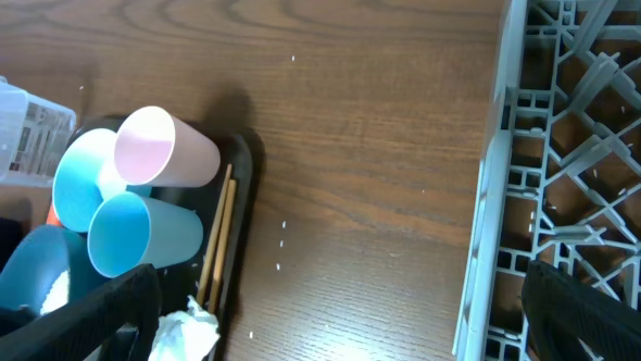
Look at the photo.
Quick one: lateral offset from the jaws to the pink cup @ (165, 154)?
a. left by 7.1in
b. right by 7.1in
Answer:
a
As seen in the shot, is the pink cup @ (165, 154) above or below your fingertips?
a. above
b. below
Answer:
a
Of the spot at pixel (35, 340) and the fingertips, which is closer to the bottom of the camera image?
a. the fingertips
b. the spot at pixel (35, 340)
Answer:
b
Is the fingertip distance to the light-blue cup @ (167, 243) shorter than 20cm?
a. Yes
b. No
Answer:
b
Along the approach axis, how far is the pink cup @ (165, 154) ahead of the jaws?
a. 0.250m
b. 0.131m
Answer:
a
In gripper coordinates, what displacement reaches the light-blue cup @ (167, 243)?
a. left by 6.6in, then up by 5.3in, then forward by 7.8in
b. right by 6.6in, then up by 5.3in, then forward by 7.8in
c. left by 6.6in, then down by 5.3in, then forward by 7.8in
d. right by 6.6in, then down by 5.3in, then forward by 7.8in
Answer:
c
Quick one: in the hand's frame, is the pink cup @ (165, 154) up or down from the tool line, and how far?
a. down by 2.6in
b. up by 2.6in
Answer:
a
